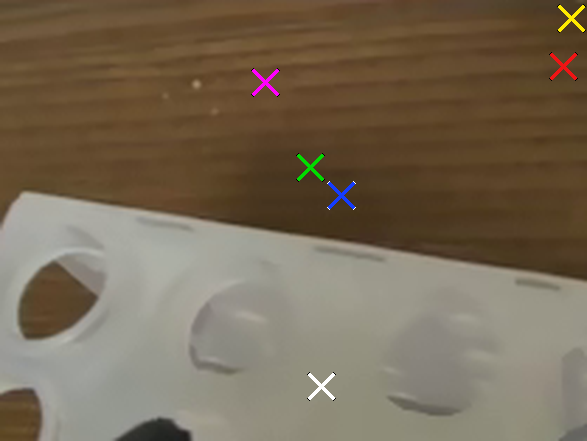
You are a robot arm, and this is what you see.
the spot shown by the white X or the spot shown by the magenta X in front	The spot shown by the white X.
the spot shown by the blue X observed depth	10.2 in.
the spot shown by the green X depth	10.5 in.
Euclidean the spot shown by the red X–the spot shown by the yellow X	0.7 in.
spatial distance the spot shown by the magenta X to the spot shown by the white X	6.4 in.
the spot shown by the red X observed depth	10.1 in.
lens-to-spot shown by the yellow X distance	10.4 in.
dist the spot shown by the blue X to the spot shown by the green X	0.6 in.
